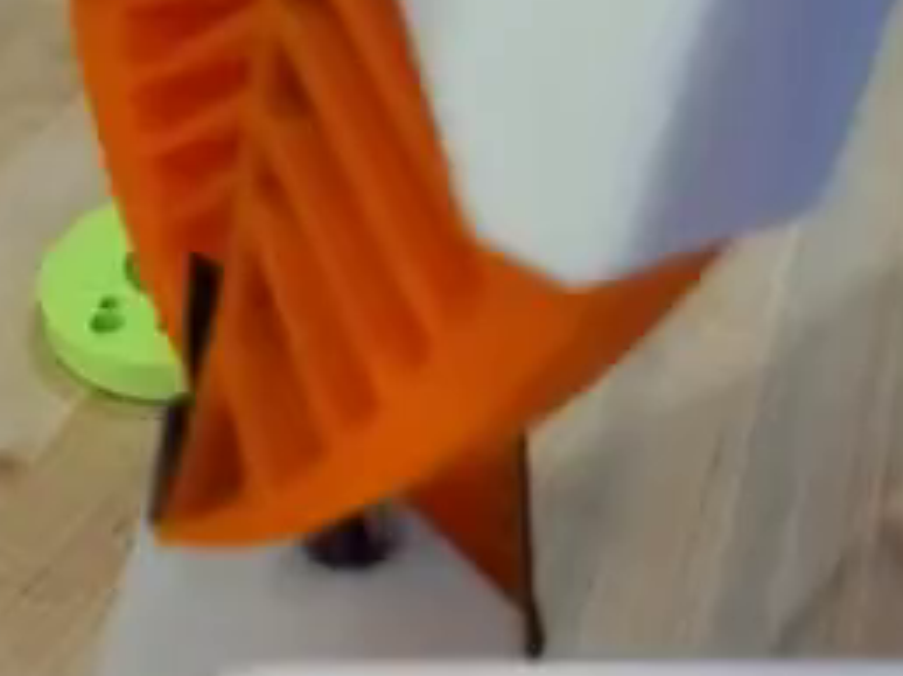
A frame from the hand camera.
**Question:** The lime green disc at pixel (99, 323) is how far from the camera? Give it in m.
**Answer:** The lime green disc at pixel (99, 323) sits about 0.38 metres away.

